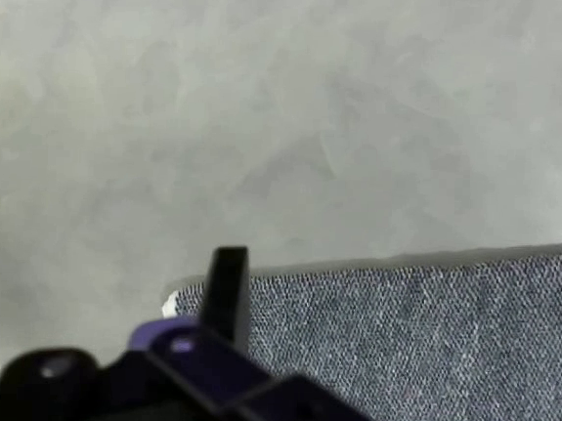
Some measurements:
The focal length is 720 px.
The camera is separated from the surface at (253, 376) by 4.2 in.
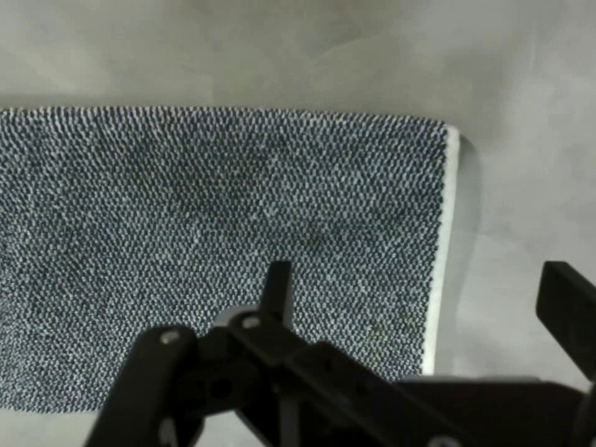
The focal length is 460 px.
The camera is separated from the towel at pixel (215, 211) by 9.3 in.
